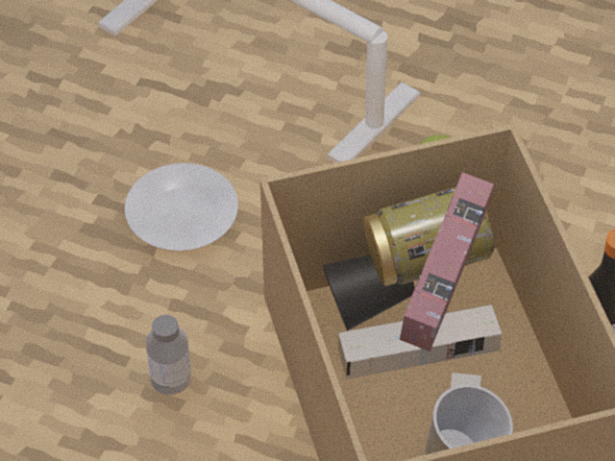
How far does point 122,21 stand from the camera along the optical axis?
8.298 ft

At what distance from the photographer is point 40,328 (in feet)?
7.29

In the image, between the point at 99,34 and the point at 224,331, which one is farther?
the point at 99,34

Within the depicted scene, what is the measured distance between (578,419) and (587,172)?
0.57 meters

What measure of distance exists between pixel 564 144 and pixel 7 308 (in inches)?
29.06

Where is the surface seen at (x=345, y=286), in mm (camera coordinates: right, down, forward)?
(43, 64, 2134)

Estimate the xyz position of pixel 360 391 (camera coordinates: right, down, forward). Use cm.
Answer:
(6.2, 18.6, 215.9)

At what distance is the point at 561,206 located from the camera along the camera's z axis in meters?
2.34

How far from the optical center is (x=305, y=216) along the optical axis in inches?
84.23

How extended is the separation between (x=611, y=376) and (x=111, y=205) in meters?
0.70

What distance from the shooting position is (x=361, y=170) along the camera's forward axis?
2.10 meters

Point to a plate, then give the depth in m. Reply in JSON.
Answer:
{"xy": [181, 206], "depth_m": 2.333}

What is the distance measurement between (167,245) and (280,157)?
0.674 feet

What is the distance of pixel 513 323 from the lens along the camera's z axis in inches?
87.38

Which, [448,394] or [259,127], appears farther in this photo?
[259,127]

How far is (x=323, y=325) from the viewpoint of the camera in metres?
2.22

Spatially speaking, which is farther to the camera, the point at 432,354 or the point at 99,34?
the point at 99,34

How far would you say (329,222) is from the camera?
85.04 inches
